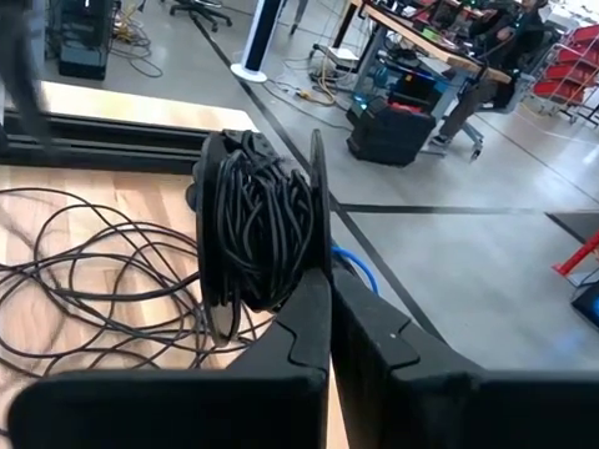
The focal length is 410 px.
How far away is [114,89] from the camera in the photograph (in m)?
2.22

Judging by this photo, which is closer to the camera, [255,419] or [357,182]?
[255,419]

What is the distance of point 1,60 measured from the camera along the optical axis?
0.531 ft

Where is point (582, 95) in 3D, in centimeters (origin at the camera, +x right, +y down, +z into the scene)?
(358.5, -164.0, 513.4)

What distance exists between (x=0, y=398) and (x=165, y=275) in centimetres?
13.8

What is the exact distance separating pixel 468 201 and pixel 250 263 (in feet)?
9.87

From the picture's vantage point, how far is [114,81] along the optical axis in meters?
2.28

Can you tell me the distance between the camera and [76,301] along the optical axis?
0.29 m

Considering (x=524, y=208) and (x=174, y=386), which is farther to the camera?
(x=524, y=208)

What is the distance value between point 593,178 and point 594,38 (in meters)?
1.73

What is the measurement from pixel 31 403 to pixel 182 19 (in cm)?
428.7

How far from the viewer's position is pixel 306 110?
3.04 meters

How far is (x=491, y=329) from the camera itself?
1.83 metres

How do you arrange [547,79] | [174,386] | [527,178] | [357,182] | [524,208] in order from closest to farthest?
[174,386] → [357,182] → [524,208] → [527,178] → [547,79]

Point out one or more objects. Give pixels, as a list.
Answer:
- cord [253, 231]

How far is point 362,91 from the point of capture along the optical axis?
3.46m

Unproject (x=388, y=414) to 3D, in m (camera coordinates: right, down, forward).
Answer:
(0.014, 0.029, 0.062)

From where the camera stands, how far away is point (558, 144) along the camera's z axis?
5141 mm
